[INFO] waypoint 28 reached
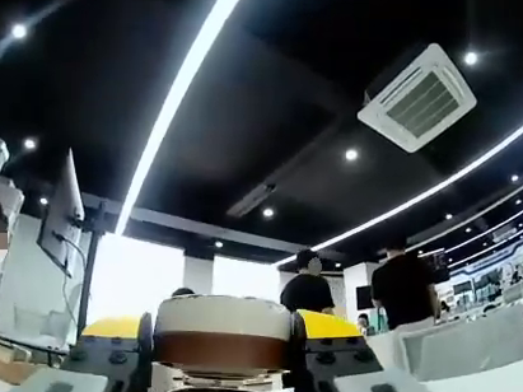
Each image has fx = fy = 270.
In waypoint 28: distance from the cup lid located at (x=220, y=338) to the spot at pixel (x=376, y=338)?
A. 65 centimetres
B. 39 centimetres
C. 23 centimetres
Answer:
A
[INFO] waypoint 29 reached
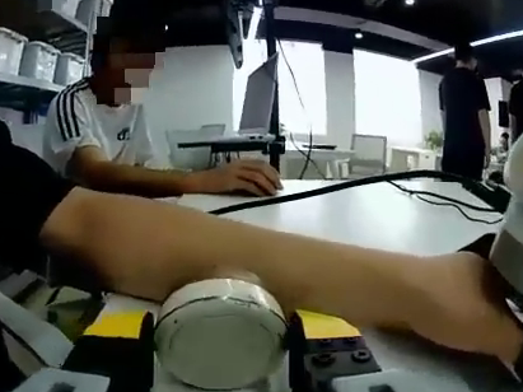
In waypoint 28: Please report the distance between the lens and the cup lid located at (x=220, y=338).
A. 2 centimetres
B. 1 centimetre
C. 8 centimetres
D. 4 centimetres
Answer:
C
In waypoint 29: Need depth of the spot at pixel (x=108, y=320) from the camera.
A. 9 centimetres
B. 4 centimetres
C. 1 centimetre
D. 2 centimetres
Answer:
A
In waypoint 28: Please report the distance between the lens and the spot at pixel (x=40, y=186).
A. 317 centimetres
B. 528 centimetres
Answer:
A
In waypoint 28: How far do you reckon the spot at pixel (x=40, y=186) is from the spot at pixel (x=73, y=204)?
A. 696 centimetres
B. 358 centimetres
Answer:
B
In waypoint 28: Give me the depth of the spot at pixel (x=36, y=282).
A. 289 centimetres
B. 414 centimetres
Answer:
A
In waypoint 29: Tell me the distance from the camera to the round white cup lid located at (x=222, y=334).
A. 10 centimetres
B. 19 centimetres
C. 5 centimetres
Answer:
A
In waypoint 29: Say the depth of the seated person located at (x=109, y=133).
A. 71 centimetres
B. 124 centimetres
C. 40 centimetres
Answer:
A
